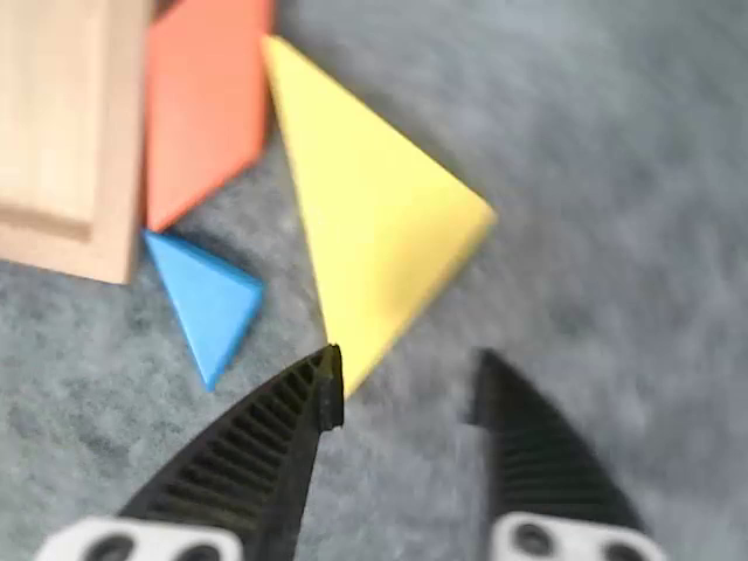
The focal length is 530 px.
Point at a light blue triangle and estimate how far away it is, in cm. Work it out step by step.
Pixel: (212, 298)
Edge pixels: (175, 311), (256, 278)
Size in the image = sqrt((256 - 175)^2 + (311 - 278)^2) = 87 px
Real size ≈ 2.4 cm
Distance from the camera = focal length * real size / size in the image = 530 * 2.4 / 87 = 14.6 cm
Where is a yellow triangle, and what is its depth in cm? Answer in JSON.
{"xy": [374, 223], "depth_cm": 14.7}
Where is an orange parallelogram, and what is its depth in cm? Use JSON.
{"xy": [205, 105], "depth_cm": 13.1}
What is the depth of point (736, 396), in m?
0.171
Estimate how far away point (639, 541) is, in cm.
7.4
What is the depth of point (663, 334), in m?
0.164
